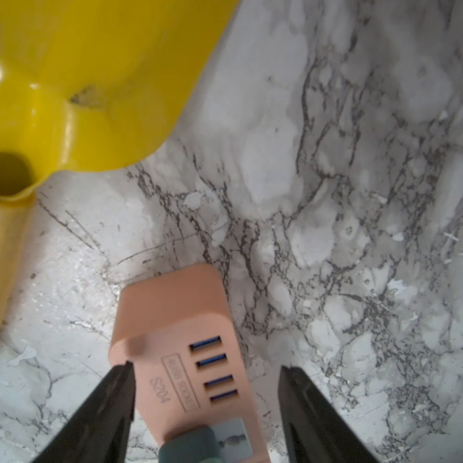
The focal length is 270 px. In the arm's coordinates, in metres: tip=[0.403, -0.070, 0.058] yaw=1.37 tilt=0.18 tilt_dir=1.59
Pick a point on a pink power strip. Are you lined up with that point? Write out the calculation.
Pink power strip: at (178, 313)
Where the gripper would land: (199, 351)
Error right in the picture ≈ -0.006 m
Error up in the picture ≈ 0.015 m
Picture right, in the arm's axes = (cos(yaw), sin(yaw)) = (cos(1.37), sin(1.37)) = (0.199, 0.980)
Picture up, in the arm's axes = (-sin(yaw), cos(yaw)) = (-0.980, 0.199)
Move = error right · picture right + error up · picture up = -0.006 · (0.199, 0.980) + 0.015 · (-0.980, 0.199) = (-0.016, -0.003) m
Goal = tip + move = (0.403, -0.070) + (-0.016, -0.003) = (0.387, -0.073) m
Length of the move = √((-0.016)² + (-0.003)²) = 0.016 m
Lined up (within 0.02 m)? 0.016 < 0.02, so yes
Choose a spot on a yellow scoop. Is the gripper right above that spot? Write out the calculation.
Yellow scoop: at (64, 62)
Where the gripper would land: (199, 351)
Error right in the picture ≈ -0.031 m
Error up in the picture ≈ 0.092 m
Picture right, in the arm's axes = (cos(yaw), sin(yaw)) = (cos(1.37), sin(1.37)) = (0.199, 0.980)
Picture up, in the arm's axes = (-sin(yaw), cos(yaw)) = (-0.980, 0.199)
Move = error right · picture right + error up · picture up = -0.031 · (0.199, 0.980) + 0.092 · (-0.980, 0.199) = (-0.096, -0.012) m
Goal = tip + move = (0.403, -0.070) + (-0.096, -0.012) = (0.307, -0.082) m
Length of the move = √((-0.096)² + (-0.012)²) = 0.097 m
Lined up (within 0.02 m)? 0.097 ≥ 0.02, so no
